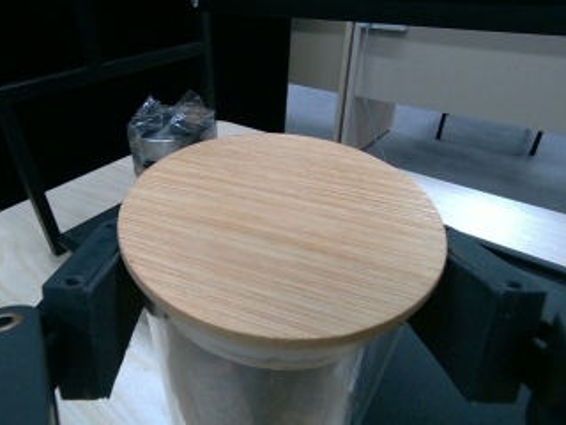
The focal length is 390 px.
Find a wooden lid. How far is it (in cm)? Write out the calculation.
Location: (283, 238)
Endpoints: (121, 240), (444, 240)
Apparent size = 444 − 121 = 323 px
Actual size ≈ 5.4 cm
Depth = focal length × actual size / apparent size = 390 × 5.4 / 323 = 6.5 cm
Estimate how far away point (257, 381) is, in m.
0.06
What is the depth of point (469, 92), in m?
1.37
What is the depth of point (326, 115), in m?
2.33
